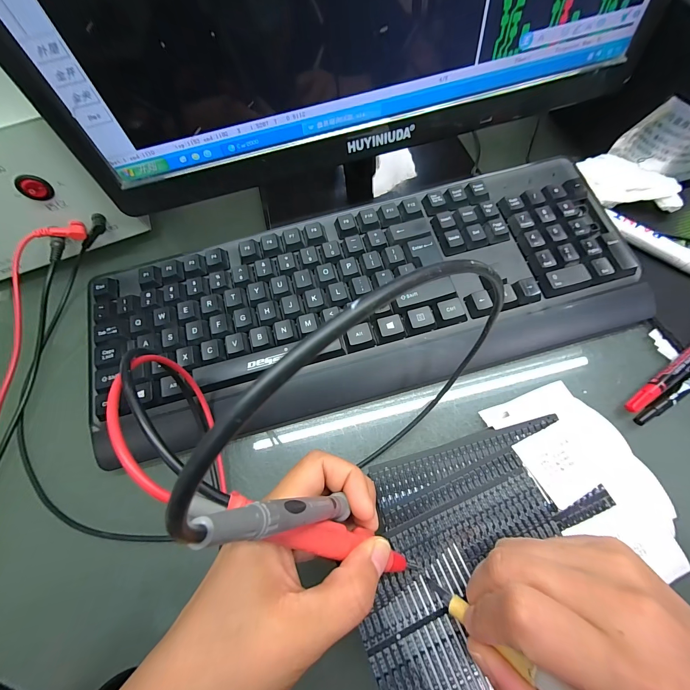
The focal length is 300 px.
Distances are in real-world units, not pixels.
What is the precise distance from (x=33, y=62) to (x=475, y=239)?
1.006 feet

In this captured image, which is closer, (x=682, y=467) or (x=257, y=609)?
(x=257, y=609)

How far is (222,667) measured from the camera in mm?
115

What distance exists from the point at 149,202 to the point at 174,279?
6.8 cm

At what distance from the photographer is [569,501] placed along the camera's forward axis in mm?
185

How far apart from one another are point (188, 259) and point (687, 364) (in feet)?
1.283

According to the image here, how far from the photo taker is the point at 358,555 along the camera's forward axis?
141mm

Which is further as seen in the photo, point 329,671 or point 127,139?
point 127,139

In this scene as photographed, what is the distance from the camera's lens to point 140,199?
250 millimetres

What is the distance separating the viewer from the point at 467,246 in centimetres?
25.0

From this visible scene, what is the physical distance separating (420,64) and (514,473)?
663 mm

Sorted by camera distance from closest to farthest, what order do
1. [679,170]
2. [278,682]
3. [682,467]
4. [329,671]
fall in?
[278,682]
[329,671]
[682,467]
[679,170]

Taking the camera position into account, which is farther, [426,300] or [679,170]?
[679,170]

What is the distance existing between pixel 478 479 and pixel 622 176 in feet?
1.032

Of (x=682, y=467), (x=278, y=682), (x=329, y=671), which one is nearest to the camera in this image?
(x=278, y=682)

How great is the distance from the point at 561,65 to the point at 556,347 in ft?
0.731

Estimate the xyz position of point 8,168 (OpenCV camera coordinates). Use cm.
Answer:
(-26.2, -13.7, 23.6)

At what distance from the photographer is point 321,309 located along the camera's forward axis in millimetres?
238

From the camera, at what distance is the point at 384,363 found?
0.761 feet

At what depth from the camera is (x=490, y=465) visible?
0.644 feet

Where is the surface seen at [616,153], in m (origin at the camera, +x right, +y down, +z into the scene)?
(0.257, -0.181, 0.287)

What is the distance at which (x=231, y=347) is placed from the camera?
0.232 m

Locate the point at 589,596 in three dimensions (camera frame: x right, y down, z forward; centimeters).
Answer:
(9.9, 10.2, 12.3)
